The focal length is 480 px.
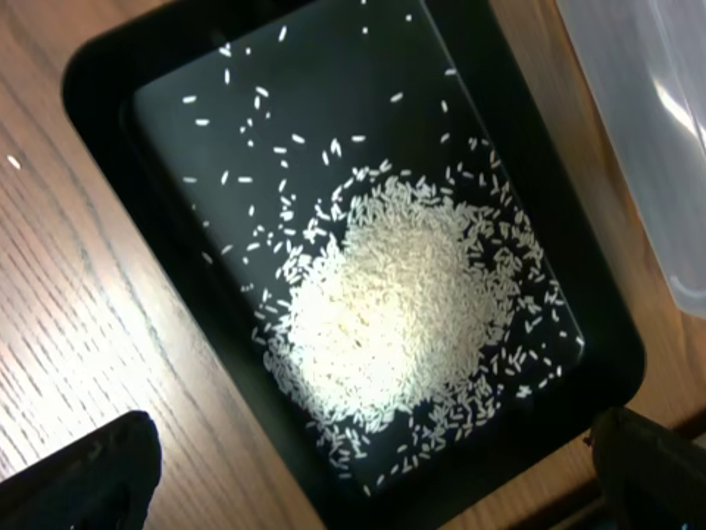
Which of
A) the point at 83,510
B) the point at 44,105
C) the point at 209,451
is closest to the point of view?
the point at 83,510

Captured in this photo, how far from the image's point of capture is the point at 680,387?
11.69 inches

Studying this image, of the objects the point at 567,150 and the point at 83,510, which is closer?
the point at 83,510

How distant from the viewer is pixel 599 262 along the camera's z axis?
9.55 inches

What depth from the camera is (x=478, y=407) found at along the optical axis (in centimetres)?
27.2

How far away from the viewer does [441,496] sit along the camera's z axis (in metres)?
0.256

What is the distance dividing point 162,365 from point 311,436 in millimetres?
86

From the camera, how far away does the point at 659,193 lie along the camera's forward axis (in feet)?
0.836

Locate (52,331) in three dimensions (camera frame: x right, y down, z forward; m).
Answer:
(-0.148, 0.033, 0.240)

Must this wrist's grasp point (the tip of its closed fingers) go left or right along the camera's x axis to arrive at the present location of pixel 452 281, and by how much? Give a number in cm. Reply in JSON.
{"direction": "right", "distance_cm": 5.2}

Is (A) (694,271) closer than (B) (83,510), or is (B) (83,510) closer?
(B) (83,510)

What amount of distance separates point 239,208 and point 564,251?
176mm

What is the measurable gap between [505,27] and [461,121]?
0.059 meters

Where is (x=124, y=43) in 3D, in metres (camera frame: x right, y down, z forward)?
(-0.095, -0.093, 0.203)

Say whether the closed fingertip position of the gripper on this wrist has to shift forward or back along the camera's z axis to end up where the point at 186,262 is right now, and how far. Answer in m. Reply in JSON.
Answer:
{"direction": "forward", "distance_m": 0.141}

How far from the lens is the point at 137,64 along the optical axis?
21.7cm

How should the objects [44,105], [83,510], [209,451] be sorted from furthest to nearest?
[209,451] → [44,105] → [83,510]

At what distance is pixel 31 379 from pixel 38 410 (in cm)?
1.6

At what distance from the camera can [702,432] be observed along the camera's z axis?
11.90 inches

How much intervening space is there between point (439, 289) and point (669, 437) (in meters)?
0.188

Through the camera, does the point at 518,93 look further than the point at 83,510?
Yes

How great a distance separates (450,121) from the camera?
254 millimetres

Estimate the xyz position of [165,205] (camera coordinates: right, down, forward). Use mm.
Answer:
(-91, -29, 237)

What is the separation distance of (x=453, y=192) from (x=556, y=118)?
76mm

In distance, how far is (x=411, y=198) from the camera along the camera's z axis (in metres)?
0.255

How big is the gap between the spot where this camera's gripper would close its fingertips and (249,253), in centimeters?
16.5

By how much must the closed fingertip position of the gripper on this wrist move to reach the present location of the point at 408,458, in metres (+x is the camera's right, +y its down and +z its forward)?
(0.028, 0.076, 0.173)
